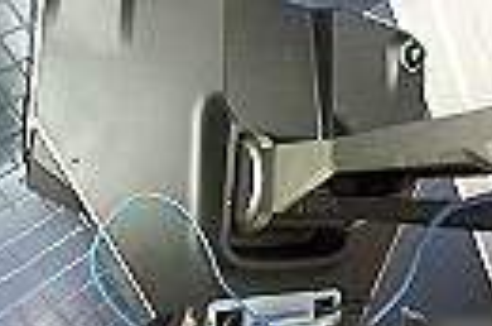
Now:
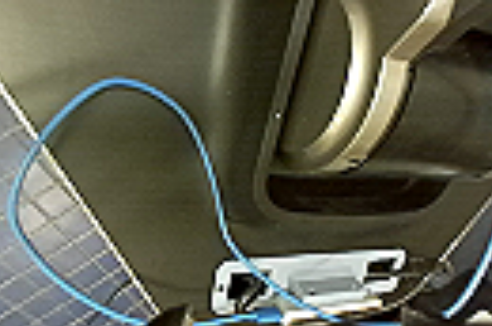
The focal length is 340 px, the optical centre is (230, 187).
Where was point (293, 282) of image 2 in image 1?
[262, 317]
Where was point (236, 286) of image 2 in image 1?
[220, 321]
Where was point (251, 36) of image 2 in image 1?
[209, 164]
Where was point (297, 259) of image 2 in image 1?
[260, 299]
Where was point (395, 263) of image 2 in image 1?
[334, 300]
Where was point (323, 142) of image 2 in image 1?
[248, 213]
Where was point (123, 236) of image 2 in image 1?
[146, 285]
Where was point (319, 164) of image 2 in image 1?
[252, 222]
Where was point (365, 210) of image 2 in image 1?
[297, 257]
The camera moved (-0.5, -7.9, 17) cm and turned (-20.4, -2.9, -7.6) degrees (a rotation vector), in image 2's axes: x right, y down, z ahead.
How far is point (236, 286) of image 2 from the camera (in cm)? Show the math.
In image 1: (220, 321)
Lens distortion: small
Corrected for the turn = (220, 321) rotated by (20.4, 2.9, 7.6) degrees = (229, 193)
Shift in y = 193 − 286 = -93 px
Pixels from centre = 193 − 187 = 6 px
Depth = (focal length × move down − pixels from centre × move ahead) / shift = (340 × (-7.9) − 6 × 17) / (-93) = (-2686 − 102) / (-93) = -2788 / (-93) = 30.0 cm
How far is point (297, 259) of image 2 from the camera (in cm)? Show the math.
In image 1: (260, 299)
Lens distortion: small
Corrected for the turn = (260, 299) rotated by (20.4, 2.9, 7.6) degrees = (269, 179)
Shift in y = 179 − 259 = -80 px
Pixels from centre = 179 − 187 = -8 px
Depth = (focal length × move down − pixels from centre × move ahead) / shift = (340 × (-7.9) − (-8) × 17) / (-80) = (-2686 − (-136)) / (-80) = -2550 / (-80) = 31.9 cm
